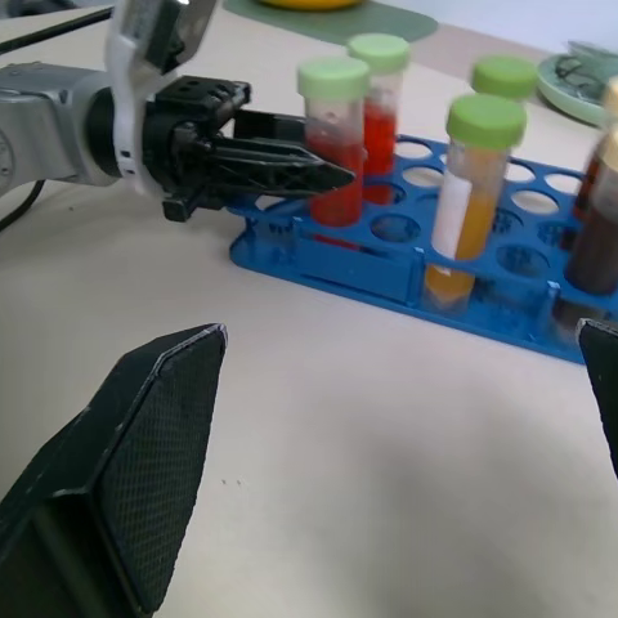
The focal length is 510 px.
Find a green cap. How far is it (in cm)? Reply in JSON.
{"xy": [486, 121], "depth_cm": 21.4}
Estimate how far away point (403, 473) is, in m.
0.212
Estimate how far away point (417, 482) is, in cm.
20.9
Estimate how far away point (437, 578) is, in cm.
18.1
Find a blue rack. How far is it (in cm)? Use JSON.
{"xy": [520, 282], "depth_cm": 25.1}
